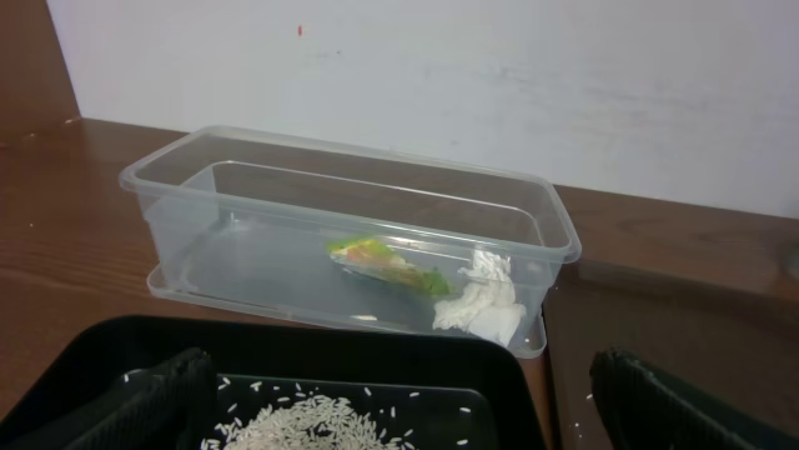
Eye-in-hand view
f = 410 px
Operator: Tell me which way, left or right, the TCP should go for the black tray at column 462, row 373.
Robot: right
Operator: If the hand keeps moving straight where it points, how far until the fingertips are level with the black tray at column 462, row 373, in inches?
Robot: 5in
